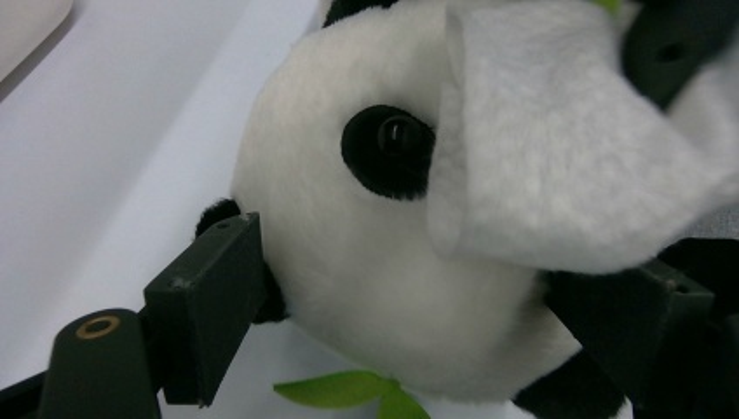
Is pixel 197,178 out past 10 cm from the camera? yes
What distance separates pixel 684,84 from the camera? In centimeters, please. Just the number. 6.3
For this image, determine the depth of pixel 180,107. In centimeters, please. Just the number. 20.5
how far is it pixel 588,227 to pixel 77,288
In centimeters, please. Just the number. 18.9
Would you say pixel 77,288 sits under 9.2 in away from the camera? yes
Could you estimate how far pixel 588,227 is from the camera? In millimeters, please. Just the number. 60
